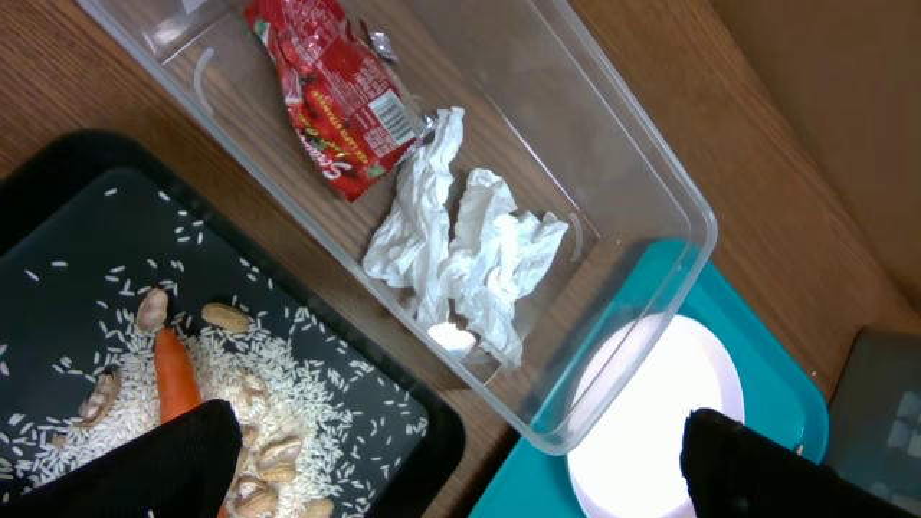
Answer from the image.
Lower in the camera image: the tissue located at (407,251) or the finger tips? The finger tips.
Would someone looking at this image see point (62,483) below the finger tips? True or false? True.
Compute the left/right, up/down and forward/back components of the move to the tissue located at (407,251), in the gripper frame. Left 3.4 cm, then down 5.3 cm, then forward 19.8 cm.
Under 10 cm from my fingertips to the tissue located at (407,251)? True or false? False.
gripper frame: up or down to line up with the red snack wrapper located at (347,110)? Up.
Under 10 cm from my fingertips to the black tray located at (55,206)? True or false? False.
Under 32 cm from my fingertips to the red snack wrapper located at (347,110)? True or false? True.
